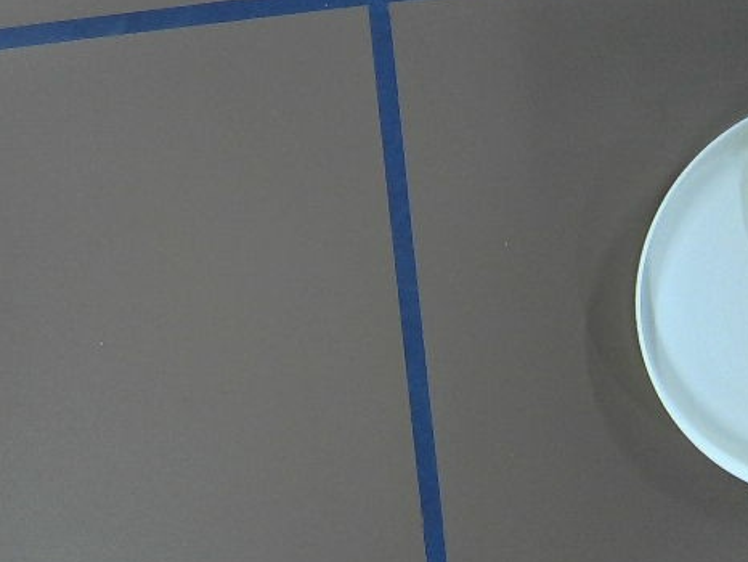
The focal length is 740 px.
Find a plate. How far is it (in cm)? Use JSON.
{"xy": [703, 344], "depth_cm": 35.7}
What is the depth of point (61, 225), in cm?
37.0
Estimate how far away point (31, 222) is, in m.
0.370
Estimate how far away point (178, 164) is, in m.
0.366
